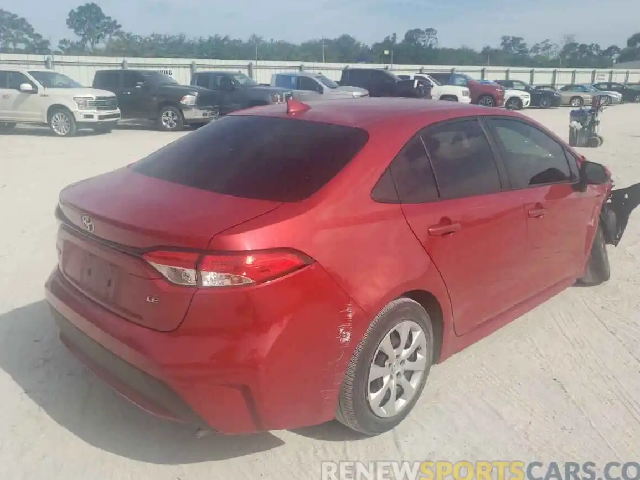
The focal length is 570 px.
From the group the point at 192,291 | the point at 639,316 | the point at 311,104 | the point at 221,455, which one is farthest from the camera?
the point at 639,316

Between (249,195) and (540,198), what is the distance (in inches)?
81.3

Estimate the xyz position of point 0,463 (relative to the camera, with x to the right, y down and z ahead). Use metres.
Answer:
(-1.51, 1.06, 2.76)

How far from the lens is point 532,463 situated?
9.08 ft

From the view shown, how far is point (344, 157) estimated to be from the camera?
283 centimetres

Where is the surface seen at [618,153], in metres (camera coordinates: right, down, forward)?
(6.58, -1.90, 12.50)

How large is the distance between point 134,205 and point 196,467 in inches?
50.3

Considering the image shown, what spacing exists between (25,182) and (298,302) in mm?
7962

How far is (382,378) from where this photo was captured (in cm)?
289

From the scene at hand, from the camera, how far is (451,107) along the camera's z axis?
3.55 meters

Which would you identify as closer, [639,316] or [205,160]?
[205,160]

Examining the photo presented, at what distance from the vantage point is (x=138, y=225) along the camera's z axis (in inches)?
99.1

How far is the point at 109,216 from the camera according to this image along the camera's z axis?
8.73ft

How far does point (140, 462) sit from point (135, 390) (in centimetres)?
44

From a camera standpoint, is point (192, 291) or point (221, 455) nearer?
point (192, 291)

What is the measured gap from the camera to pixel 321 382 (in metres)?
2.57

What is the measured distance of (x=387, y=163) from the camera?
2.88 metres

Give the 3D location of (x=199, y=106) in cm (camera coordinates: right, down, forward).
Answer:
(-368, -409, 1764)

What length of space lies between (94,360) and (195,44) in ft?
204

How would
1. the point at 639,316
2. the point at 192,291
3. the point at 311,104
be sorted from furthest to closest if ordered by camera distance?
the point at 639,316 > the point at 311,104 > the point at 192,291

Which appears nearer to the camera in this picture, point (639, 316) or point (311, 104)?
point (311, 104)

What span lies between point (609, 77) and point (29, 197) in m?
60.5

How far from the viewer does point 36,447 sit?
2873mm
